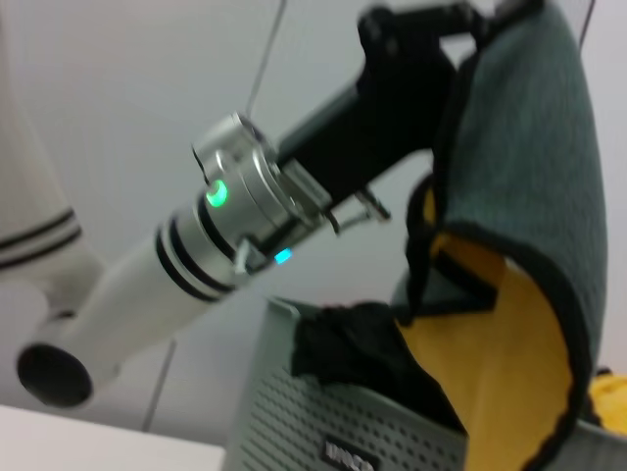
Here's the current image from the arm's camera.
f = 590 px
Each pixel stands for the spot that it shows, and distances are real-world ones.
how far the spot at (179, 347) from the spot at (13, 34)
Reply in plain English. The spot at (179, 347) and the spot at (13, 34) are 15.3 in apart.
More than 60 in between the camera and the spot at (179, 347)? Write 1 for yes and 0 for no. 0
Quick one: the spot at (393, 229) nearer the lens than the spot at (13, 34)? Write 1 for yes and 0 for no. 0
